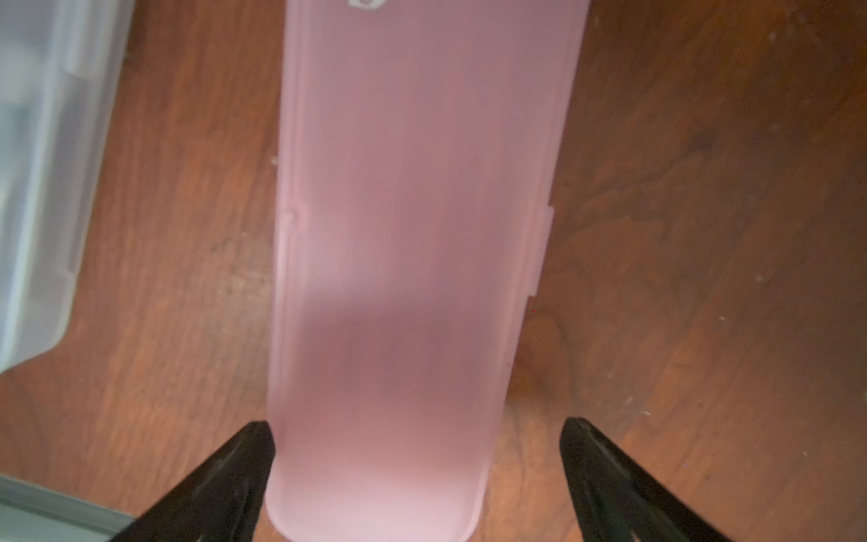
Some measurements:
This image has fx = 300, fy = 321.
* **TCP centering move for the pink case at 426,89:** Left by 1mm, then up by 92mm.
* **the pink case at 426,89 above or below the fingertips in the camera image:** Above.
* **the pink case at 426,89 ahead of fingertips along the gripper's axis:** 43mm.
